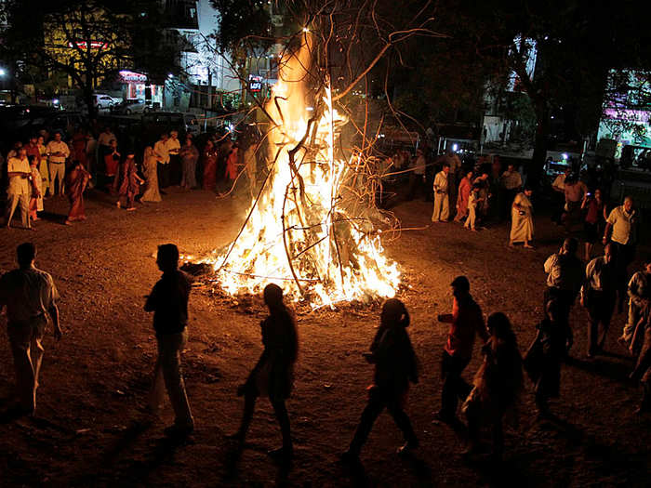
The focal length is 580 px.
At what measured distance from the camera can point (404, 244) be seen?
514 inches

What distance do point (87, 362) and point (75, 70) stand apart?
20003mm

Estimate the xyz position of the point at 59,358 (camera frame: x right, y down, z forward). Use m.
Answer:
(-2.99, 1.29, 6.56)

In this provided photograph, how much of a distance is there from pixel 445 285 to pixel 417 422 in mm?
4822

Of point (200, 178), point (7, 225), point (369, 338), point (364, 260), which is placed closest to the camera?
point (369, 338)

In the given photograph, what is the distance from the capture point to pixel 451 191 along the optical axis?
1641cm

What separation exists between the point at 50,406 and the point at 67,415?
0.76ft

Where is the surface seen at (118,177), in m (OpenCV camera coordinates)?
(-5.46, -1.77, 15.39)

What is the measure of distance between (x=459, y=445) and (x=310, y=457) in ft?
4.55

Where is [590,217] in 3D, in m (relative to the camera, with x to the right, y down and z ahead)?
(6.31, -0.64, 13.91)

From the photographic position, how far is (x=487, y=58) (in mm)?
20078

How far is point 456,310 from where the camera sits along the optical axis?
551cm

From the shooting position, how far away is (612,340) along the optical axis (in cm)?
814

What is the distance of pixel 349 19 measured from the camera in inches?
360

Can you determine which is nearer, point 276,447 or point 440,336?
point 276,447

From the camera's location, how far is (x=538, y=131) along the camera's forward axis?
71.1 feet

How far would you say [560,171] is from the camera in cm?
2572

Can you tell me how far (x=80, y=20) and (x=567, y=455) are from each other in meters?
23.6

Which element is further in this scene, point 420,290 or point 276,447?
point 420,290

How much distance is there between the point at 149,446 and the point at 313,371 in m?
2.26

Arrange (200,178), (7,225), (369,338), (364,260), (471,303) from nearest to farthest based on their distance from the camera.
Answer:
(471,303), (369,338), (364,260), (7,225), (200,178)

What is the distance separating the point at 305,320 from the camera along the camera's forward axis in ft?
27.2

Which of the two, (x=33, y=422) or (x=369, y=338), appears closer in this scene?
(x=33, y=422)
